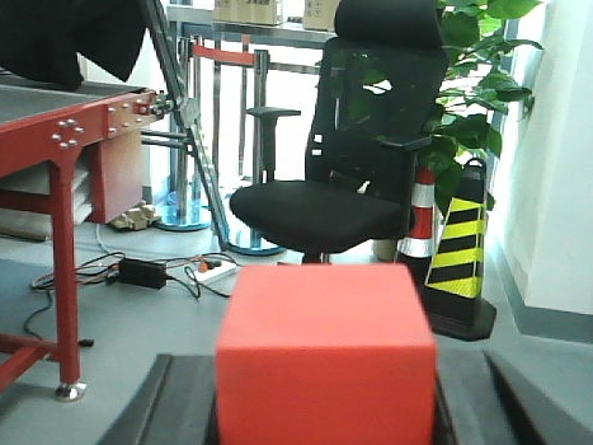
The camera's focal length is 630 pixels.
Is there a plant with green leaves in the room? Yes, there is a leafy green plant in the background.
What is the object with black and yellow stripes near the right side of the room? It is a striped safety cone.
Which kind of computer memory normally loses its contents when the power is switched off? RAM
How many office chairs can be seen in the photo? There is one office chair.
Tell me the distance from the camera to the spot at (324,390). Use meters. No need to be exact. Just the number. 0.1
